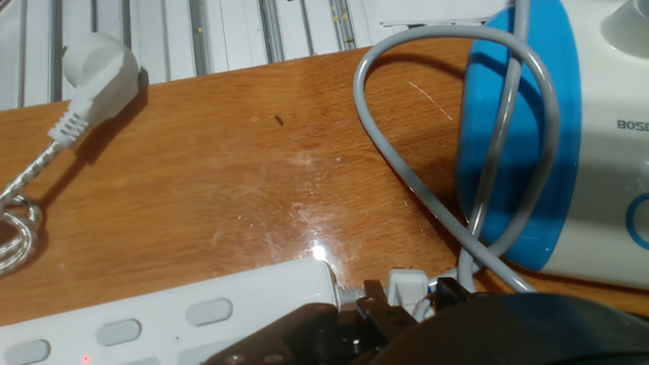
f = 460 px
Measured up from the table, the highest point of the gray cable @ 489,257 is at 0.047 meters.
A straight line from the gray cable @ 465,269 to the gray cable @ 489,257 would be 0.014 meters long.
